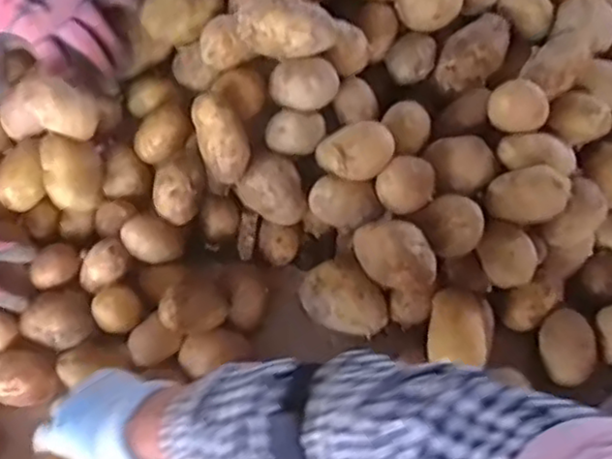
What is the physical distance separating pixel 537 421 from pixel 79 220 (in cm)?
47.9

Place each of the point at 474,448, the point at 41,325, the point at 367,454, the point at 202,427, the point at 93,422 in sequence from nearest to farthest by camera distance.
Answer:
1. the point at 474,448
2. the point at 367,454
3. the point at 202,427
4. the point at 93,422
5. the point at 41,325

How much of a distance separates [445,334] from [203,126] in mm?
280

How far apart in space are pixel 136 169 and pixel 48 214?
0.098m

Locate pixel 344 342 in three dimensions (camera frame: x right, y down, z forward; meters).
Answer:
(0.035, 0.111, 0.660)

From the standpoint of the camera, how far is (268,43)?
0.631 meters

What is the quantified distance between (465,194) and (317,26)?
19.8 cm

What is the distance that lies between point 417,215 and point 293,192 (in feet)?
0.366

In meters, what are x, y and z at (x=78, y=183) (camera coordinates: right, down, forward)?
(-0.207, -0.041, 0.610)

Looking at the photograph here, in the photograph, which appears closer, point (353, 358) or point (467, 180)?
point (353, 358)

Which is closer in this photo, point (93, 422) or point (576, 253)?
point (93, 422)

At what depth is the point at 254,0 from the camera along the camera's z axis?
0.633 metres

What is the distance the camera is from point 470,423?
1.053 ft

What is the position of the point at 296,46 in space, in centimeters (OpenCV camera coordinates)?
(-1.2, -15.5, 63.0)

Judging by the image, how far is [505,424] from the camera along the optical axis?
311 millimetres

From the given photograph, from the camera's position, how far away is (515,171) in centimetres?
63.4

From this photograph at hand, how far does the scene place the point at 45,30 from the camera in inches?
24.41

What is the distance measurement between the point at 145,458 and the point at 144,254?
21.9 centimetres

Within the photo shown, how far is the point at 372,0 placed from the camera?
72.3cm

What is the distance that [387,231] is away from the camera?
607mm

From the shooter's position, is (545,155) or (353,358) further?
(545,155)

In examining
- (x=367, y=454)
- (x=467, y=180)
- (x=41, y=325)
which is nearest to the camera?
(x=367, y=454)

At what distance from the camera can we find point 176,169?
61.8 centimetres
